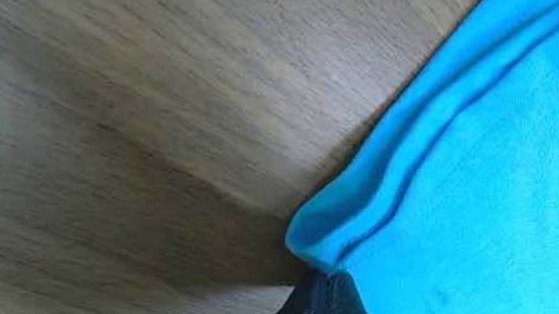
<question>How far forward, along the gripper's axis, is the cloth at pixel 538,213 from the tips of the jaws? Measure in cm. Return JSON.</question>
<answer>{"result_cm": 3.4}</answer>
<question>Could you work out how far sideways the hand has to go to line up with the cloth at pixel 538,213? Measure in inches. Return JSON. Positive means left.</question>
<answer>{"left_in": -3.0}</answer>
